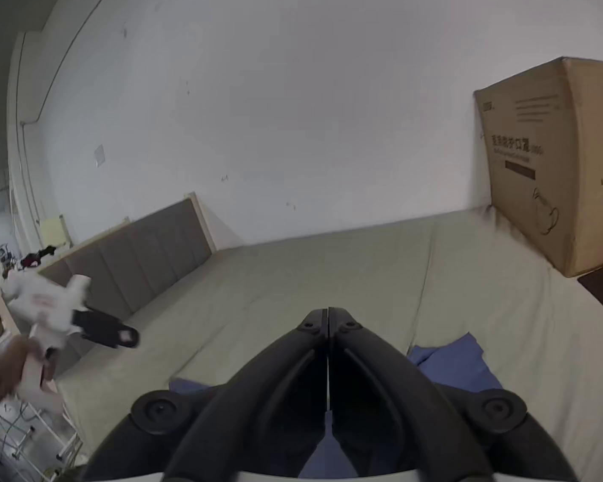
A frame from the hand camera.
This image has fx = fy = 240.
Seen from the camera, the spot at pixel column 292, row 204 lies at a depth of 46 in.
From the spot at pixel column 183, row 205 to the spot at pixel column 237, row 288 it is 27 in.
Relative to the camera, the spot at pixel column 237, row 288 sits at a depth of 34 in.
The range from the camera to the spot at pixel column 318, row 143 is 39 in.
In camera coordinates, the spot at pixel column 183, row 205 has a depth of 49 in.
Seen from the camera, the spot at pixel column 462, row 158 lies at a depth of 32 in.
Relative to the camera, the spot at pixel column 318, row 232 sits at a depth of 46 in.
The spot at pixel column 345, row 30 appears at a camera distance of 29 in.
